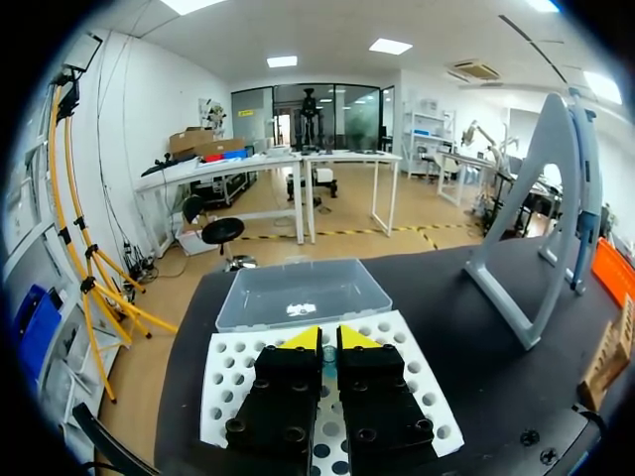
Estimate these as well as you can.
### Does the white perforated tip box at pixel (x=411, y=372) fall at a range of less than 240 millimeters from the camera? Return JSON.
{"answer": true}

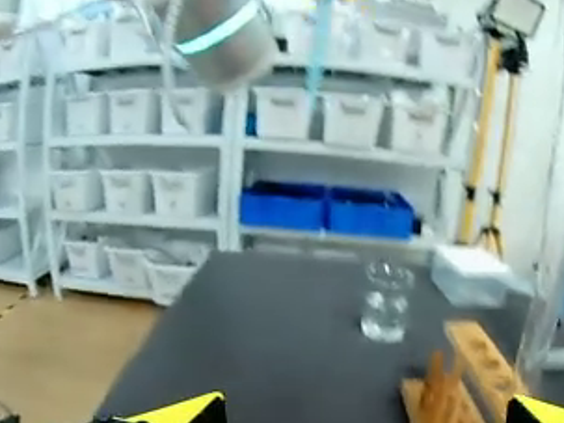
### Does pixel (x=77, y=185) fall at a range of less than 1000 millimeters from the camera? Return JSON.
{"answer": false}

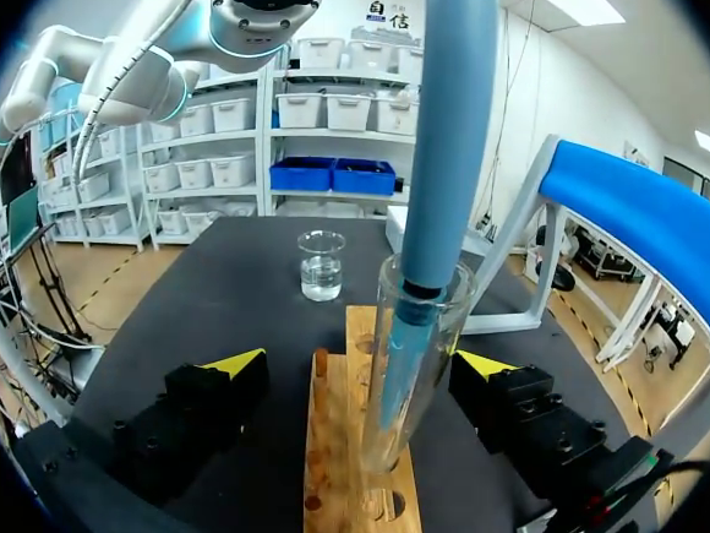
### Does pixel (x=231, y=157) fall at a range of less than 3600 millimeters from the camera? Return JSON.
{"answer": true}

